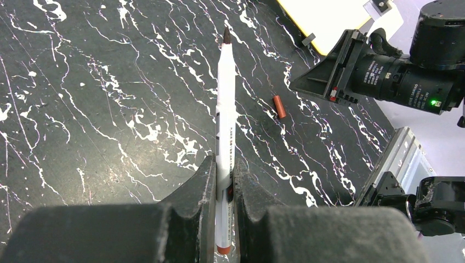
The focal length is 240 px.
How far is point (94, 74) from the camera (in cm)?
29.6
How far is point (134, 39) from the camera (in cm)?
33.7
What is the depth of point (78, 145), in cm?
26.4
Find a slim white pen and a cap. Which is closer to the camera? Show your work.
Slim white pen: pixel (225, 109), depth ≈ 11.3 cm
Cap: pixel (279, 106), depth ≈ 42.3 cm
Comparison: 11.3 < 42.3
Answer: slim white pen
